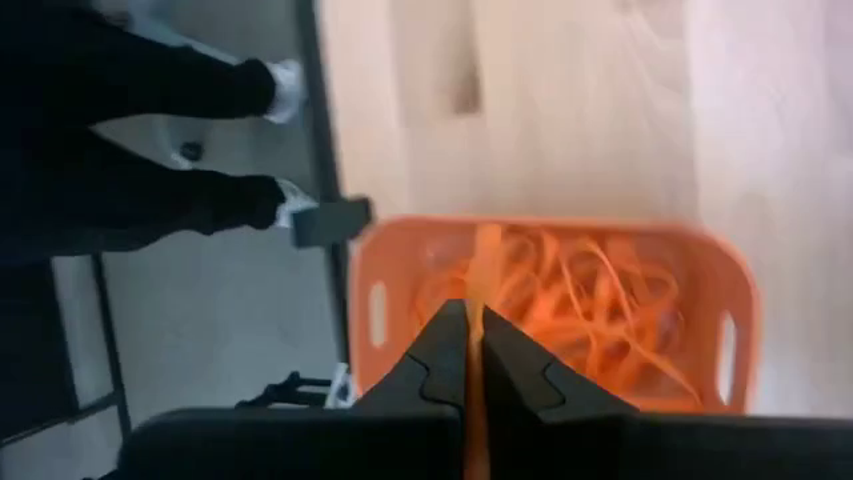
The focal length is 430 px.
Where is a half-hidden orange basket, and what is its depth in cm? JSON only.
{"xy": [664, 259], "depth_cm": 19.4}
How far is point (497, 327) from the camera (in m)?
0.088
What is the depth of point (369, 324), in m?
0.211
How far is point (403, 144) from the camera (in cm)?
24.5
